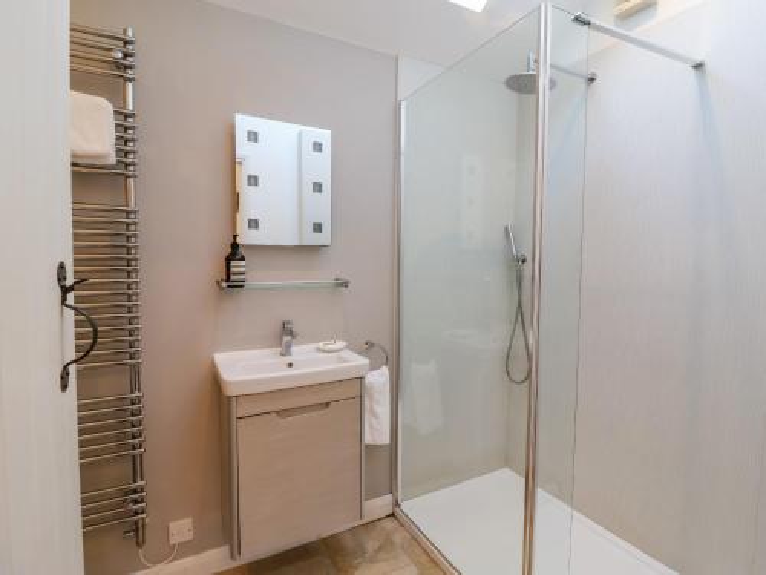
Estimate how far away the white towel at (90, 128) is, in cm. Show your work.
Edges: (92, 94), (92, 164)
Real span ~ 22.5 cm
Span in pixels = 164 - 94 = 70 px
Focal length ~ 400 px
Depth = focal length * real span / span in pixels = 400 * 22.5 / 70 = 128.6 cm
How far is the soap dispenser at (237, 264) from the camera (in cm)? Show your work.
Edges: (235, 234), (235, 288)
Real span ~ 22.6 cm
Span in pixels = 288 - 234 = 54 px
Depth = focal length * real span / span in pixels = 400 * 22.6 / 54 = 167.4 cm
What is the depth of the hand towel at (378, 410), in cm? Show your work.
Edges: (377, 368), (377, 446)
Real span ~ 38.0 cm
Span in pixels = 446 - 368 = 78 px
Depth = focal length * real span / span in pixels = 400 * 38.0 / 78 = 194.9 cm
